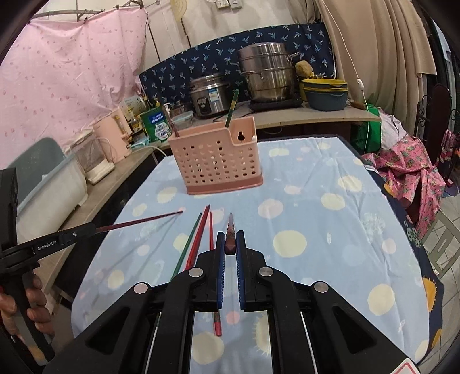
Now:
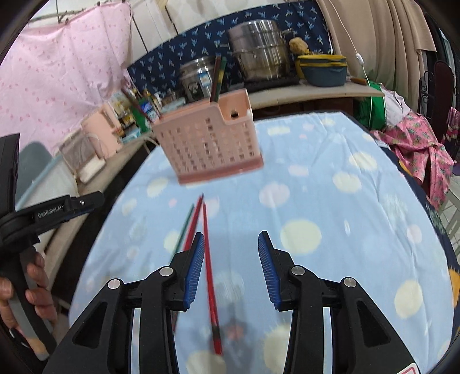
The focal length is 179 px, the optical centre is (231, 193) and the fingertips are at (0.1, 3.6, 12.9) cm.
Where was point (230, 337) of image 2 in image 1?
[228, 321]
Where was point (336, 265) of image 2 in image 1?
[318, 268]
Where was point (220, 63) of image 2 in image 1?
[234, 93]
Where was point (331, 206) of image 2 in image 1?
[317, 221]
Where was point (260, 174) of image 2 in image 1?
[260, 190]
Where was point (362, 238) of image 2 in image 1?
[342, 247]
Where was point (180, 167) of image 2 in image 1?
[190, 179]
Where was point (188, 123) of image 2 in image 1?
[201, 142]
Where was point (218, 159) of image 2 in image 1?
[224, 175]
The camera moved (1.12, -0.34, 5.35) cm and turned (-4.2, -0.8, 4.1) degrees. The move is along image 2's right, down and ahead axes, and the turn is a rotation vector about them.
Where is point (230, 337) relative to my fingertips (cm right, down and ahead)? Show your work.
Match in image 1: (228, 321)
Lens distortion: too large to triangulate
Estimated depth ≈ 14.4 cm
Right of the camera ≈ -0.1 cm
Down from the camera ≈ 15.3 cm
From the fingertips = (right, down, depth) − fingertips = (-0.1, 15.3, 14.4) − (0.1, 3.6, 12.9) = (-0.2, 11.7, 1.5) cm
Between the fingers? no
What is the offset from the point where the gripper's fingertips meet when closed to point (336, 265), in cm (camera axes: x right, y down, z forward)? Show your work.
Match in image 1: (318, 268)
Lens distortion: too large to triangulate
Estimated depth ≈ 16.5 cm
Right of the camera ≈ 11.9 cm
Down from the camera ≈ 8.2 cm
From the fingertips = (right, down, depth) − fingertips = (11.9, 8.2, 16.5) − (0.1, 3.6, 12.9) = (11.8, 4.6, 3.6) cm
Between the fingers? no
